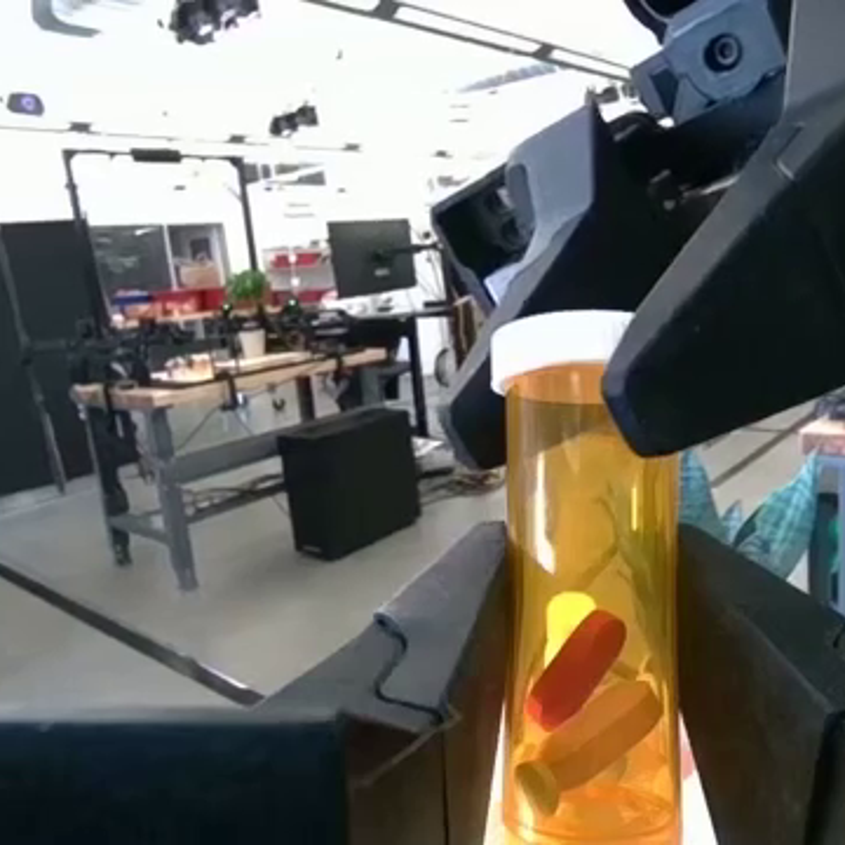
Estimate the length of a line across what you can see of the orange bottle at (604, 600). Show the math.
Physical size ≈ 1.9 cm
Endpoints: (517, 600), (674, 600)
Size in pixels = 674 - 517 = 157 px
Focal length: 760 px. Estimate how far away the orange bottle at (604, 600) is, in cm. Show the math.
Distance = focal length * physical size / size in pixels = 760 * 1.9 / 157 = 9.2 cm
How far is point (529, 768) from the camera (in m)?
0.088
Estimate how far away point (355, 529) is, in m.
3.518
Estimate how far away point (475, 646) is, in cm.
7.2
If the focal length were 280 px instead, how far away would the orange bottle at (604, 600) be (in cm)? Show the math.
Distance = focal length * physical size / size in pixels = 280 * 1.9 / 157 = 3.4 cm
